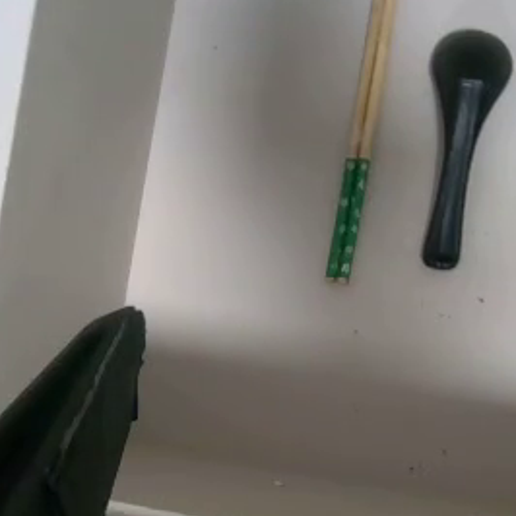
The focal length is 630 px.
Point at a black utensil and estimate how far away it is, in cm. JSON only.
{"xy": [472, 63], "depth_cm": 34.6}
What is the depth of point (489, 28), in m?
0.355
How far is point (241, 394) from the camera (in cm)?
38.0
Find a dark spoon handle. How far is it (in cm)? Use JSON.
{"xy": [443, 243], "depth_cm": 35.4}
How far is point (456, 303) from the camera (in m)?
0.369
